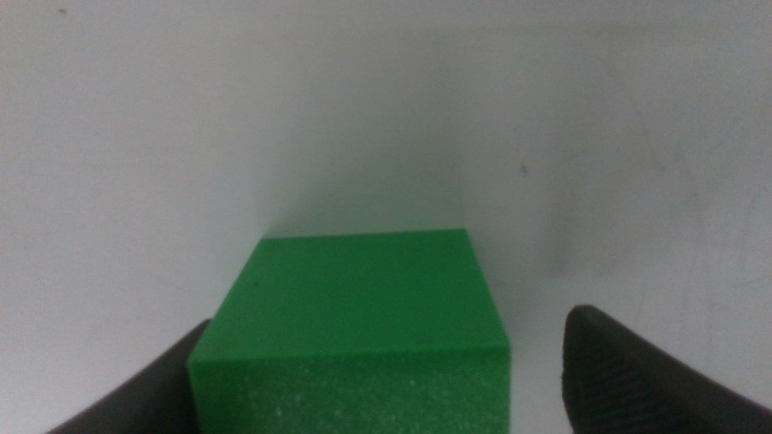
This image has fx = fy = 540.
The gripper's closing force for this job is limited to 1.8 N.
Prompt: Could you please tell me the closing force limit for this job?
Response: 1.8 N

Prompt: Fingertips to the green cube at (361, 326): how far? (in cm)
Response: 3.0

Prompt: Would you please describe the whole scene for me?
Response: A green block sits at the bottom of the view on a plain, pale grey surface with a few small dark marks. Dark, blurry shapes that look like gripper fingers reach in from the lower edge on both sides of it.

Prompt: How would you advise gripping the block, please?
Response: Grip it squarely by two opposite sides.

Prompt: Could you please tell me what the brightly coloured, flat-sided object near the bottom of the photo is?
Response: A green cube or block.

